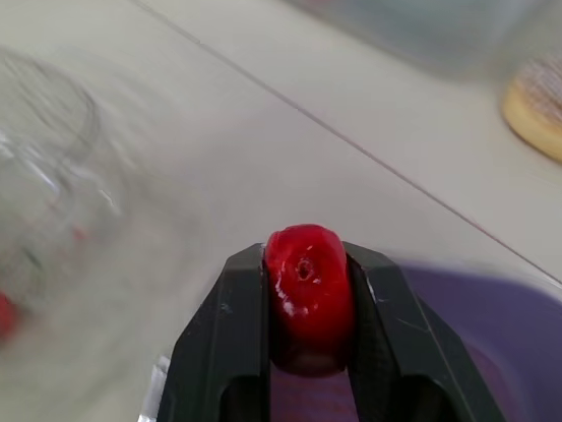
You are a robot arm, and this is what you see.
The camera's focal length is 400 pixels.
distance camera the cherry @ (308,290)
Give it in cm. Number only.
7.3
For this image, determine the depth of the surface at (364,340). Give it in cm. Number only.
7.0
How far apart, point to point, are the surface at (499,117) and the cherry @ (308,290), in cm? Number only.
28.2
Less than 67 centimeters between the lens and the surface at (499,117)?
yep
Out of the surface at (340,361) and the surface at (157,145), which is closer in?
surface at (340,361)
